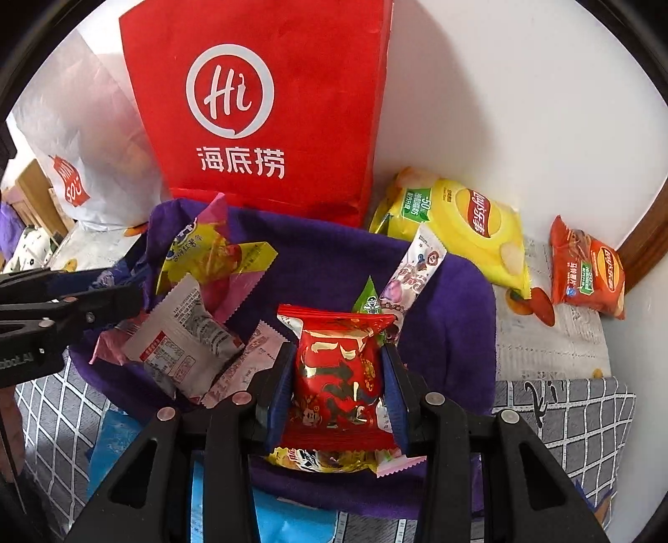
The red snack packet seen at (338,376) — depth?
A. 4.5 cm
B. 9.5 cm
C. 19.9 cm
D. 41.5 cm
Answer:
B
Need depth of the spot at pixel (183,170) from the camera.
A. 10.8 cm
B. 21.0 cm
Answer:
B
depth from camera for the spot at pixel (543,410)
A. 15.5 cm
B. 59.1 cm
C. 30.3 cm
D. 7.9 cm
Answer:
A
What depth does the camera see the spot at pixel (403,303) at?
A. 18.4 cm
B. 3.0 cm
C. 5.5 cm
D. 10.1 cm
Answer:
A
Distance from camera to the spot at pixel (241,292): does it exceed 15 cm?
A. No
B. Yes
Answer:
B
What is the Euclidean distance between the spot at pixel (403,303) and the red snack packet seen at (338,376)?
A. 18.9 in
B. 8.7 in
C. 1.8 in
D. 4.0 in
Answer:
D
